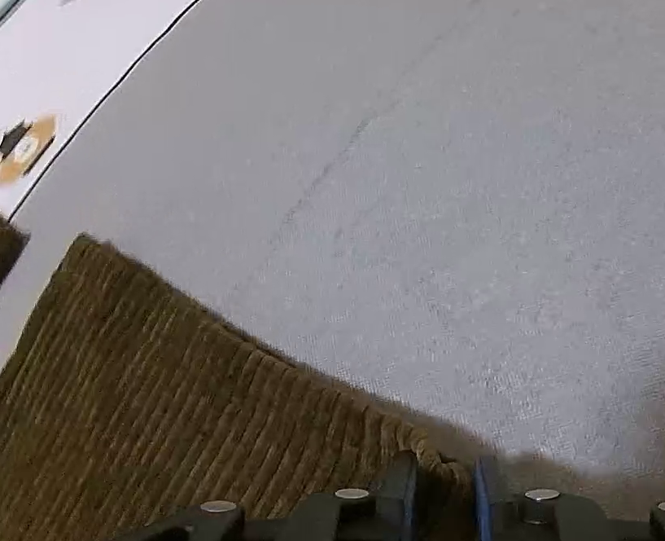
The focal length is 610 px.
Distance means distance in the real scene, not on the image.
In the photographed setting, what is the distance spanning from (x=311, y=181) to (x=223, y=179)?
0.048m

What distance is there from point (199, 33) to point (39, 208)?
0.145 meters

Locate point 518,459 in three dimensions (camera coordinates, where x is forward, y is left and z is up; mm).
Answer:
(176, -57, -58)

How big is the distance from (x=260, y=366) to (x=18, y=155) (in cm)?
29.0

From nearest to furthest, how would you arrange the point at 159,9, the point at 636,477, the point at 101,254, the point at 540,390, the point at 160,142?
the point at 636,477 < the point at 540,390 < the point at 101,254 < the point at 160,142 < the point at 159,9

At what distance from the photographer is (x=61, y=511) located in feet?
0.698

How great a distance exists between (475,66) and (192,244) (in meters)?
0.151

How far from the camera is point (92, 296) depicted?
10.03 inches

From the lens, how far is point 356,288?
0.750 ft

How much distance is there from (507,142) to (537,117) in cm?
1.8

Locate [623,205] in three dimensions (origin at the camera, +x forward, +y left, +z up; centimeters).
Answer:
(20.6, -10.5, 2.5)

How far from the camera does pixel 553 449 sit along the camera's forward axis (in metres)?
0.174

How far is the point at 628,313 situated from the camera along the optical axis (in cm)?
18.6

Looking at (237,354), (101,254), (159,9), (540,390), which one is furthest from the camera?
(159,9)

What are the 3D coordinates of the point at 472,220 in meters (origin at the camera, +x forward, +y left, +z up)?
(0.225, -0.052, 0.019)

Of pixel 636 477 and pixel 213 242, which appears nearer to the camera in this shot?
pixel 636 477

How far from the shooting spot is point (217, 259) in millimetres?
261

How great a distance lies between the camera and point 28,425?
0.237m

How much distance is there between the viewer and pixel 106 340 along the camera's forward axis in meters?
0.243

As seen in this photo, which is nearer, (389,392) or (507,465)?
(507,465)

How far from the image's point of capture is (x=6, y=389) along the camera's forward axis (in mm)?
250

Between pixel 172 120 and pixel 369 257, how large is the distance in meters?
0.161

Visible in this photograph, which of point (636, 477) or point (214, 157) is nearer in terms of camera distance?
point (636, 477)
